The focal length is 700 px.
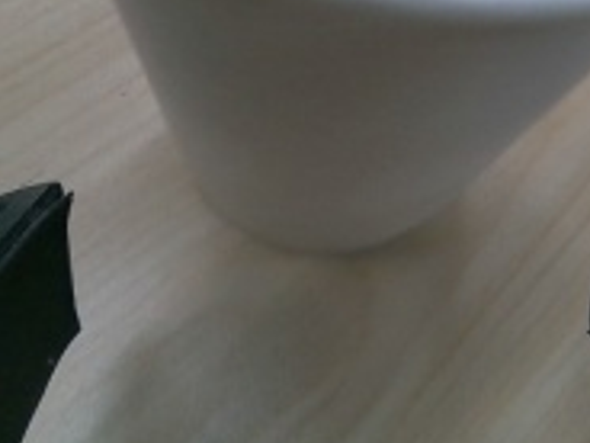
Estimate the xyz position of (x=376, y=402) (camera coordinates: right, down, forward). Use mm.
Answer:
(15, 33, 131)

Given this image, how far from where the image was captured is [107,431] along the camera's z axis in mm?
126

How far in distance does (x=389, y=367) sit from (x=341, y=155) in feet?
0.203

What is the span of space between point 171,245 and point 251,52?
82mm

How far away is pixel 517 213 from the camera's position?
14.7 cm

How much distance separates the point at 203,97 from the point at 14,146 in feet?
0.265

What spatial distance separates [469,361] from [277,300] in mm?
38

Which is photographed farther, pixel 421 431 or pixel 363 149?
pixel 421 431

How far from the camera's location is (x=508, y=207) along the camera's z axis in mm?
148

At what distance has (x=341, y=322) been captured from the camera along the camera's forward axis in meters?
0.136

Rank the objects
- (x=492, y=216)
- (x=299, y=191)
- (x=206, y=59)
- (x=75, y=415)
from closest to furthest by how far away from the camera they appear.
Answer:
(x=206, y=59) → (x=299, y=191) → (x=75, y=415) → (x=492, y=216)

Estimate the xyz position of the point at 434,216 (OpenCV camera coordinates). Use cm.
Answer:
(2.8, -0.1, 14.3)

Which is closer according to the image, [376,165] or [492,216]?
[376,165]

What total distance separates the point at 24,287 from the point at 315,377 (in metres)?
0.066

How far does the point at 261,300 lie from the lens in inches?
5.37

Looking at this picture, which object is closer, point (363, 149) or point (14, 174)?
point (363, 149)

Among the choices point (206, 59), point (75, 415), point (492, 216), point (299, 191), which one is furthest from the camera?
point (492, 216)

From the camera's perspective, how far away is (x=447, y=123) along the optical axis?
75 mm

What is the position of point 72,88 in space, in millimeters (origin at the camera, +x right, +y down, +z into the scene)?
(-50, -30, 150)

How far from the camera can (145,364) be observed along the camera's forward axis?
0.427ft

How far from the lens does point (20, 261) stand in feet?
0.259

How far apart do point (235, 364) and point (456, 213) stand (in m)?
0.055

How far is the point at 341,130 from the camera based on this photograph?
0.246ft
